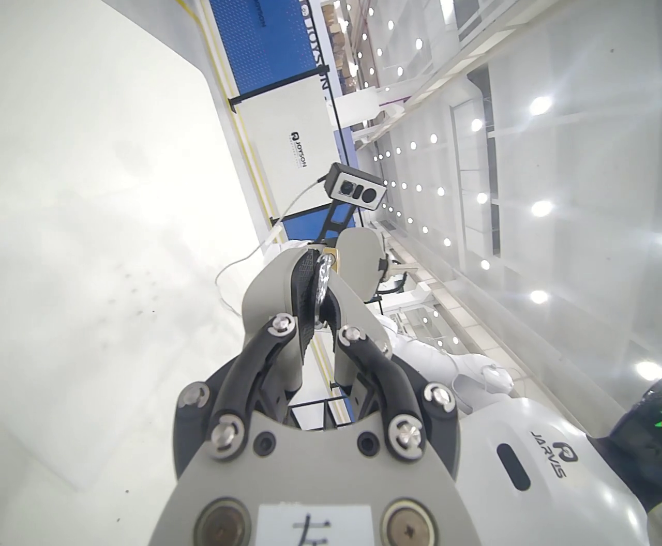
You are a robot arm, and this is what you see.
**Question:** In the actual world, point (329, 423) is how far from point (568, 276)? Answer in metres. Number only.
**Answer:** 4.29

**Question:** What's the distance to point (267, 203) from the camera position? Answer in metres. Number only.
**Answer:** 3.07

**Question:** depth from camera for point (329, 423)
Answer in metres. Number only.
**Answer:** 2.07

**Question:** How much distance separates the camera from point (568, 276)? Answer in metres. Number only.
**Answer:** 3.65

